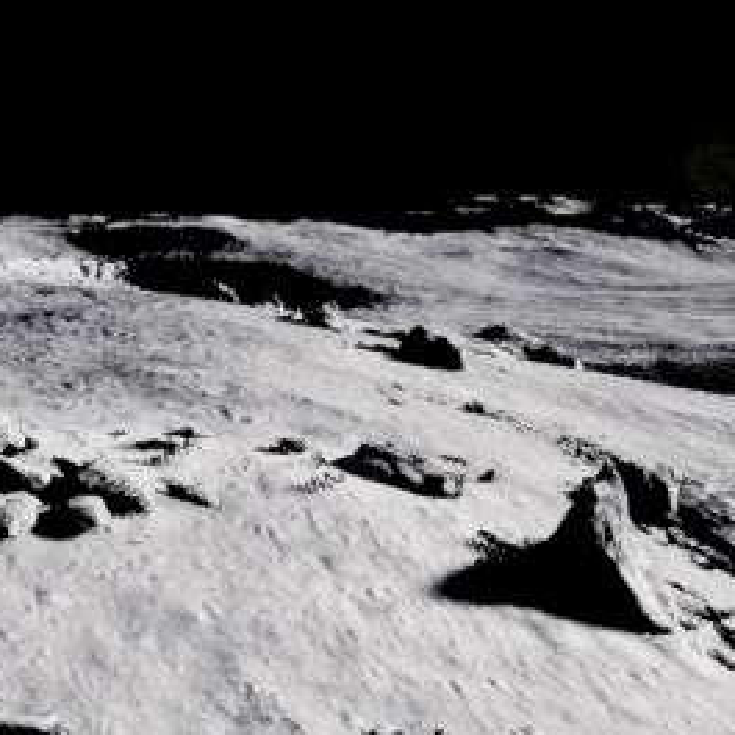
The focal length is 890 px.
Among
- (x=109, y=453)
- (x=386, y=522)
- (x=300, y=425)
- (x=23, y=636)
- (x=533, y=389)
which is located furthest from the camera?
(x=533, y=389)

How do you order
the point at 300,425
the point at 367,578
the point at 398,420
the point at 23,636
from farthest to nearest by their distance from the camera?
1. the point at 398,420
2. the point at 300,425
3. the point at 367,578
4. the point at 23,636

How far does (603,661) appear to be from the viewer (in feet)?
55.3

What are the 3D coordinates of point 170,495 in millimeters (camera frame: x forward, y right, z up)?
(19705, -3754, -2577)

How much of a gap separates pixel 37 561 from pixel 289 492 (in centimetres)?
659

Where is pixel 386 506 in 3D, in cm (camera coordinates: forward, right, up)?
(2218, 68, -336)

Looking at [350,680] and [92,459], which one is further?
[92,459]

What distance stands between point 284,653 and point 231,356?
122 feet

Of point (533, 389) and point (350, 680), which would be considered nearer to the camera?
point (350, 680)

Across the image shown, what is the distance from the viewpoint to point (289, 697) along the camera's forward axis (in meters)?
13.6

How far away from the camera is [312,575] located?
57.5ft

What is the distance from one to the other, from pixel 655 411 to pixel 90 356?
38.1m

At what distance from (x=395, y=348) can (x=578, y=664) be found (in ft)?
189

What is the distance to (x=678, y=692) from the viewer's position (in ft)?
54.2

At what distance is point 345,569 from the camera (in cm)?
1804

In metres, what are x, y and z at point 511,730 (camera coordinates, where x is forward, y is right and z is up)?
(13.91, 2.33, -5.59)

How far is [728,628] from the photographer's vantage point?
21010mm

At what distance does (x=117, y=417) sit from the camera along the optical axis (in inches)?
1282

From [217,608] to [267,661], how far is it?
1565mm

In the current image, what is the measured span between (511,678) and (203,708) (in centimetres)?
526

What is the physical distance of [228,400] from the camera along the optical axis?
125 feet

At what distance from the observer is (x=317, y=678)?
14.3 meters

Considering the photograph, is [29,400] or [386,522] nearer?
[386,522]
